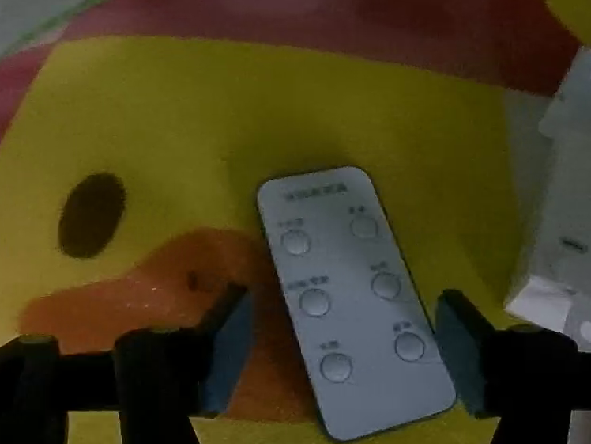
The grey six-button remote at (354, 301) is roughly 3.6 cm across.
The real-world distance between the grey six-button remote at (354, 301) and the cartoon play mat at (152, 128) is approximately 9.4 cm.
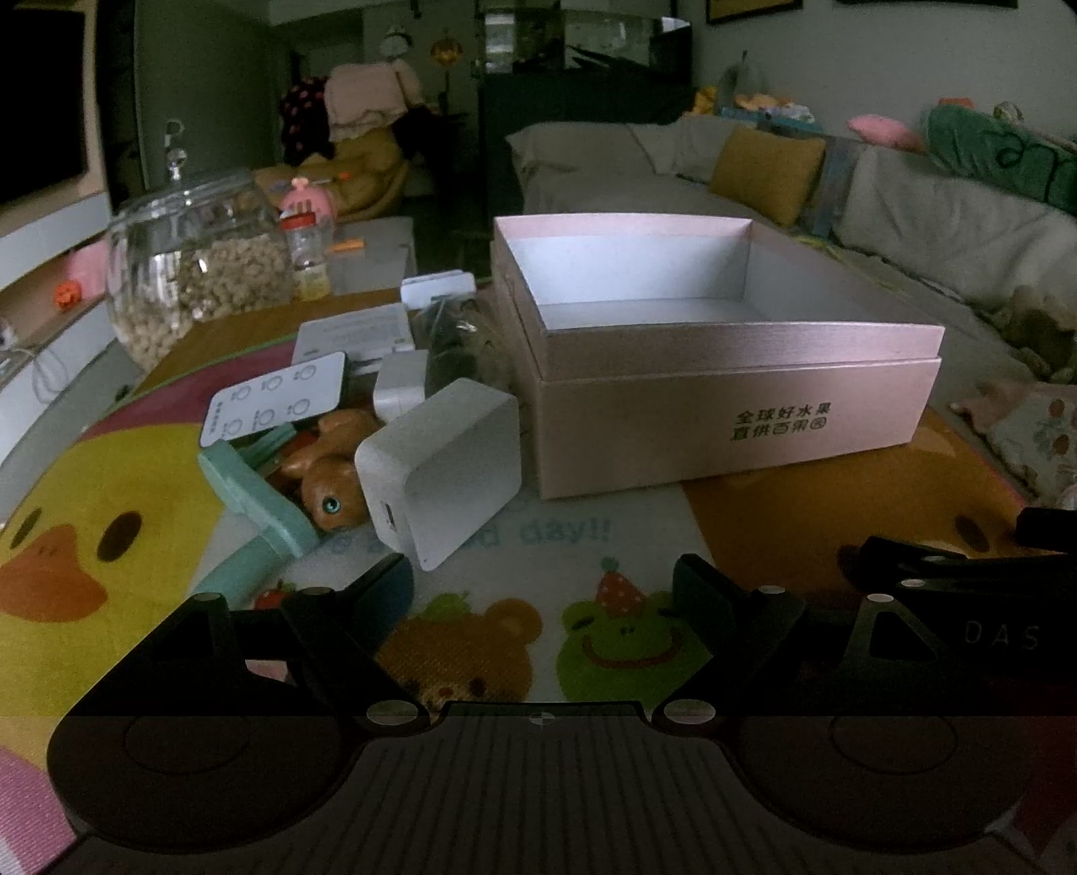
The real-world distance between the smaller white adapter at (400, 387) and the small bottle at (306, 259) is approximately 65.8 cm.
